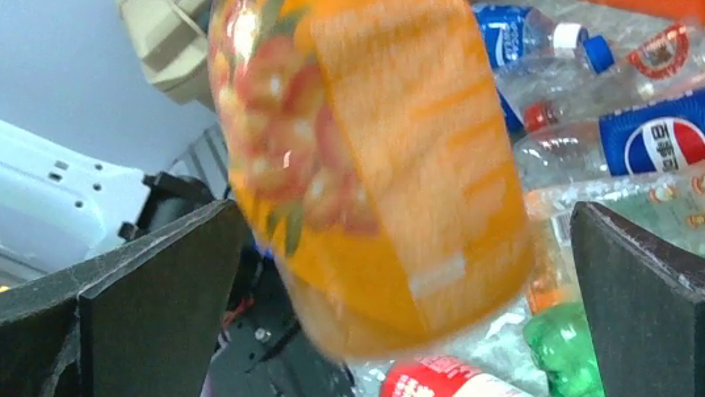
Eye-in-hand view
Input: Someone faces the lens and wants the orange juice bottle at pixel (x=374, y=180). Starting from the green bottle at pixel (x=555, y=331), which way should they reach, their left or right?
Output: Right.
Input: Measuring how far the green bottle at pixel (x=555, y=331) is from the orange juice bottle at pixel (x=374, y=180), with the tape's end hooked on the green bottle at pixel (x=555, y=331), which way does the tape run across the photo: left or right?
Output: Left.
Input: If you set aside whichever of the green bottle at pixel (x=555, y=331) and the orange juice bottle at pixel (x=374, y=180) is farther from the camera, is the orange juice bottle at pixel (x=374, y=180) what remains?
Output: Yes.
